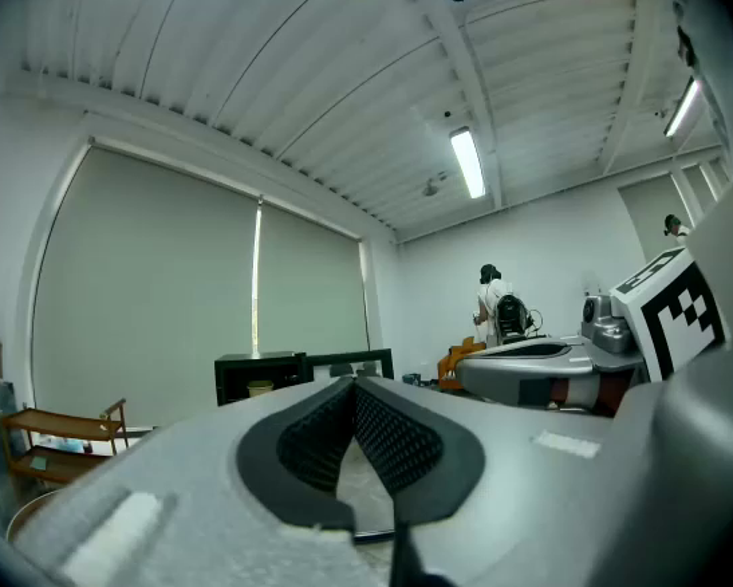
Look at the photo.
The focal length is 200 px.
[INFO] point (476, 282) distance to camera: 3165 mm
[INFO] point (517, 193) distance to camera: 2628 mm
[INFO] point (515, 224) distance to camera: 2828 mm
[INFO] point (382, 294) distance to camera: 3174 mm
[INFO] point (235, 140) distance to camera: 1385 mm
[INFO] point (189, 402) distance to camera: 1089 mm
